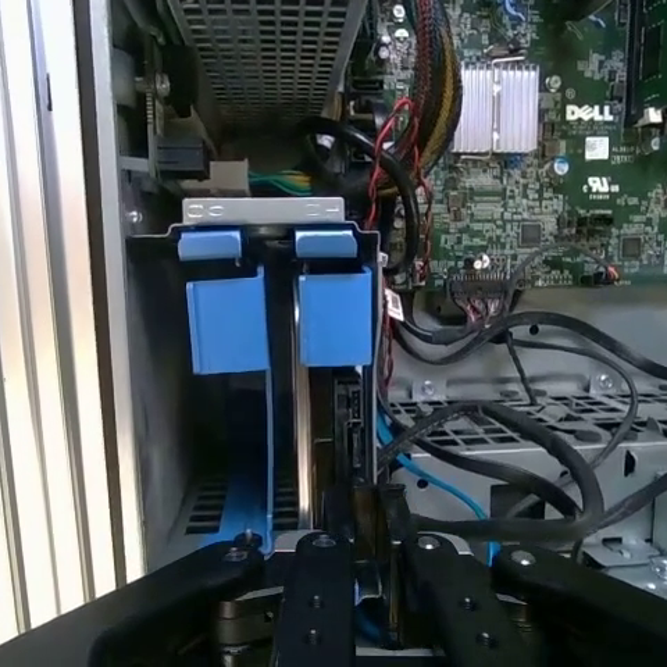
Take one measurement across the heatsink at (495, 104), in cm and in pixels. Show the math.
Actual size ≈ 4.4 cm
Endpoints: (494, 151), (497, 62)
Apparent size = √((497 - 494)² + (151 - 62)²) = 89 px
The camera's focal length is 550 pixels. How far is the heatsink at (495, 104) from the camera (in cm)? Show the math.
Distance = focal length × actual size / apparent size = 550 × 4.4 / 89 = 27.2 cm
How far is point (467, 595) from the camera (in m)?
0.084
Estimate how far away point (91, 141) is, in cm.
13.4
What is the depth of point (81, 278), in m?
0.299
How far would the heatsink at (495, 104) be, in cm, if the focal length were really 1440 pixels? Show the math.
Distance = focal length × actual size / apparent size = 1440 × 4.4 / 89 = 71.2 cm
